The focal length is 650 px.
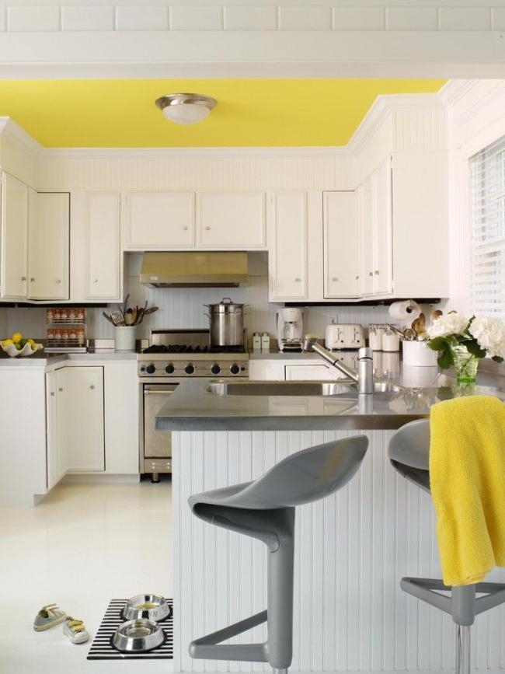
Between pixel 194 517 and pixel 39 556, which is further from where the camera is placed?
pixel 39 556

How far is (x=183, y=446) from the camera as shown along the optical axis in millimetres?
2127

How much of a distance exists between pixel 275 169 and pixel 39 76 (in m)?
2.96

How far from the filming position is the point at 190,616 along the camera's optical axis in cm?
215

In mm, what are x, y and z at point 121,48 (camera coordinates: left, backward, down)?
(435, -2174, -958)

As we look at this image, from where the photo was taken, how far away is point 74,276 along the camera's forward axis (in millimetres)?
5090

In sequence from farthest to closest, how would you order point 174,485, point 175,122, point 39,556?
point 175,122
point 39,556
point 174,485

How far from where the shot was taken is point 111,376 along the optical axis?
4.83m

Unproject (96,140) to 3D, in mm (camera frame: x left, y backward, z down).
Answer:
(1134, -4762, -1431)

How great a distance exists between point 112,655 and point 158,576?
71 centimetres

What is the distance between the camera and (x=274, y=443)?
7.07 feet

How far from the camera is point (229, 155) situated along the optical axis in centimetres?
508

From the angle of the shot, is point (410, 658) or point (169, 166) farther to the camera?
point (169, 166)

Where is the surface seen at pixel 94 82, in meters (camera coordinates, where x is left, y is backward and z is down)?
(0.85, -3.54, -1.38)

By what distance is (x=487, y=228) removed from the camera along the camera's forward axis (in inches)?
142

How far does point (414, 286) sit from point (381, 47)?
2.04 meters

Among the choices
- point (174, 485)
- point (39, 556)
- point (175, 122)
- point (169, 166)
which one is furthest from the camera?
point (169, 166)

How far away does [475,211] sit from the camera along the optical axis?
3.72 meters

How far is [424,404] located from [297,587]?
2.42 ft

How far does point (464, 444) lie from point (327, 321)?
3.81m

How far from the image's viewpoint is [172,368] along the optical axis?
4758 mm

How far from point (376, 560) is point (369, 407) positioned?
1.79 ft

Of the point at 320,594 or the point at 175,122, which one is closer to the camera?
the point at 320,594
